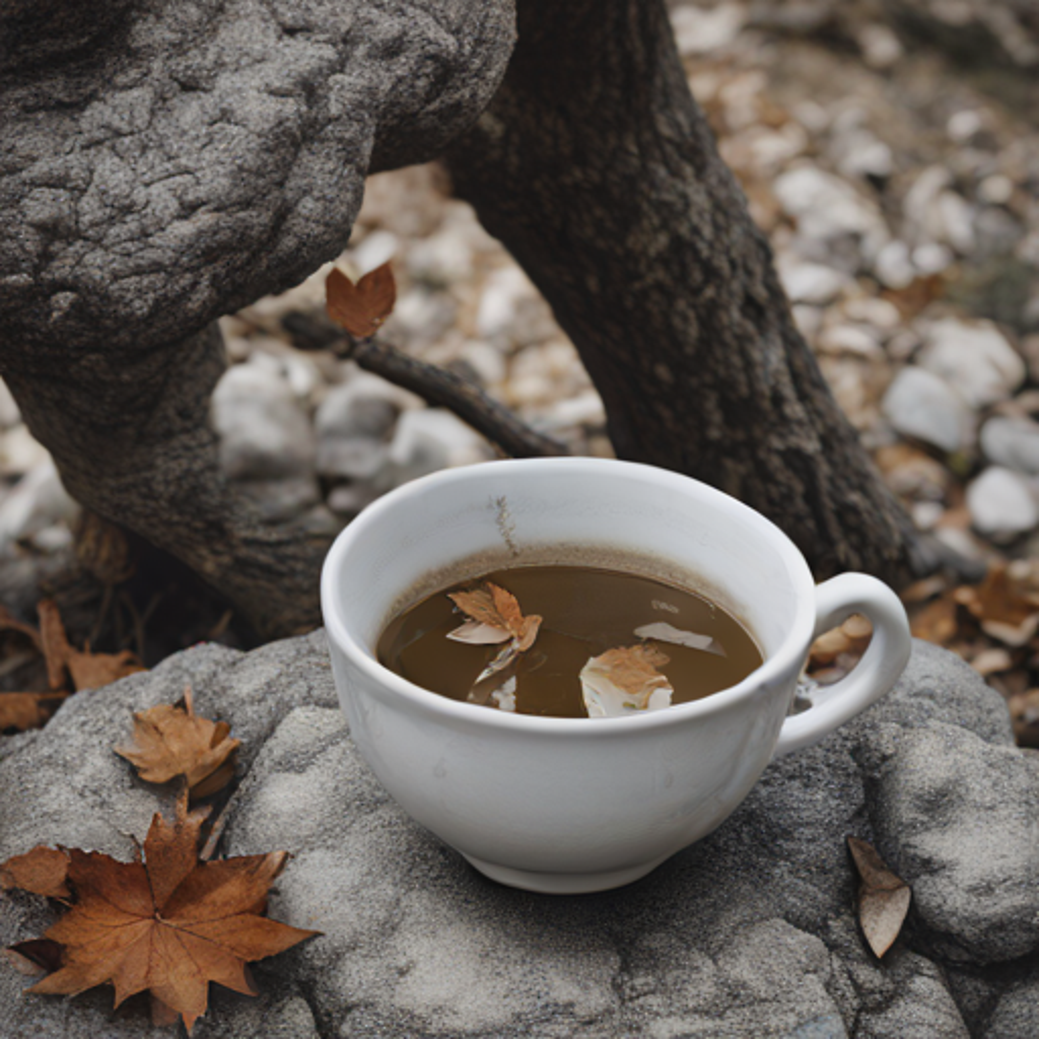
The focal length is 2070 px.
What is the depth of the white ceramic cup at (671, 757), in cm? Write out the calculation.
Edge pixels: (327, 643), (911, 643)
Actual size ≈ 14.1 cm
Apparent size = 911 - 327 = 584 px
Depth = focal length × actual size / apparent size = 2070 × 14.1 / 584 = 50.0 cm
